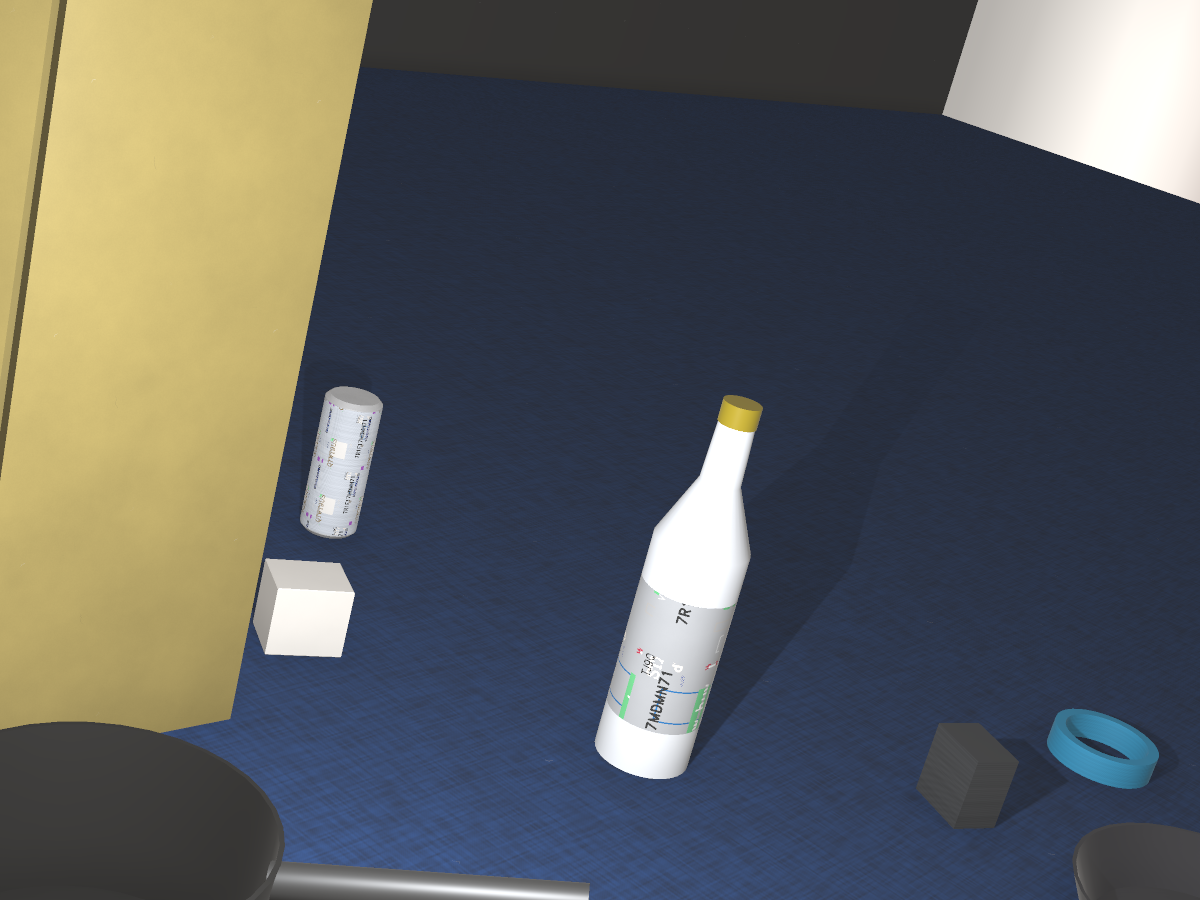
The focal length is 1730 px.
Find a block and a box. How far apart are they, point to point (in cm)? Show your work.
Block: pixel (967, 775), depth ≈ 137.3 cm
Box: pixel (303, 608), depth ≈ 136.6 cm
Offset across the image ≈ 54.2 cm
Depth offset = 137.3 - 136.6 = 0.7 cm
Distance = sqrt(offset across the image^2 + depth offset^2) = sqrt(54.2^2 + 0.7^2) = 54.2 cm
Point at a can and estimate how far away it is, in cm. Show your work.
Pixel: (341, 462)
Opposite edges: (325, 537), (356, 388)
Size in pixels = sqrt((356 - 325)^2 + (537 - 388)^2) = 152 px
True size ≈ 14.1 cm
Depth = focal length * true size / size in pixels = 1730 * 14.1 / 152 = 160.5 cm
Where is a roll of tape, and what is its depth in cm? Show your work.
Pixel: (1097, 760)
Opposite edges: (1051, 728), (1153, 769)
Size in pixels = sqrt((1153 - 1051)^2 + (769 - 728)^2) = 110 px
True size ≈ 9.3 cm
Depth = focal length * true size / size in pixels = 1730 * 9.3 / 110 = 146.3 cm
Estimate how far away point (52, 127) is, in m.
0.99
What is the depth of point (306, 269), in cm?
114.7
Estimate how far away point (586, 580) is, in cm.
165.6
